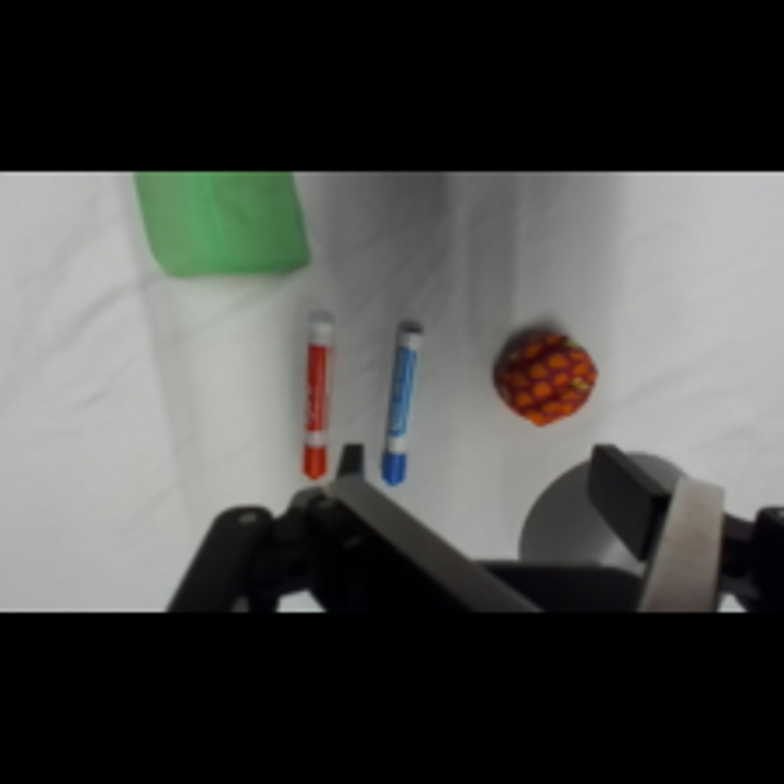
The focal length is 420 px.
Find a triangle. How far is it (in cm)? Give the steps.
Location: (225, 222)
Edge pixels: (145, 224), (302, 224)
Apparent span = 302 − 145 = 157 px
Physical span ≈ 9.9 cm
Distance from the camera = focal length × physical span / apparent span = 420 × 9.9 / 157 = 26.5 cm
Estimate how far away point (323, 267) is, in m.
0.300
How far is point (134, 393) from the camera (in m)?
0.311
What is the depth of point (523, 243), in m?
0.307
